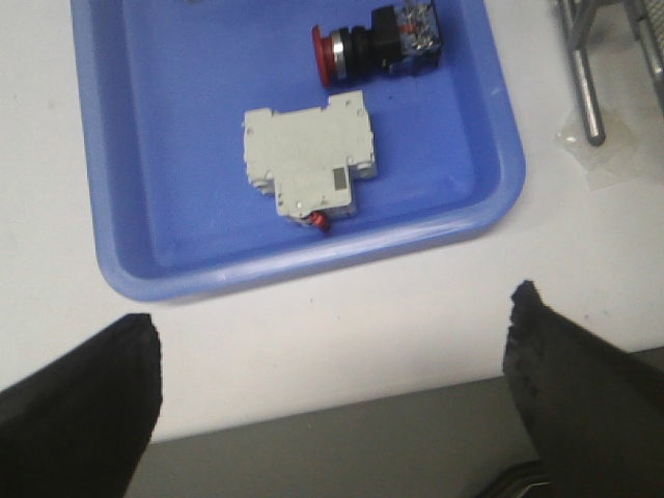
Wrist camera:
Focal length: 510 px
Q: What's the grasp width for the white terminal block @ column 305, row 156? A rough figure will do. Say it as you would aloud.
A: seven centimetres
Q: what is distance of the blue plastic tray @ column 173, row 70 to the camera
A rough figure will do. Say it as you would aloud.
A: thirty-six centimetres
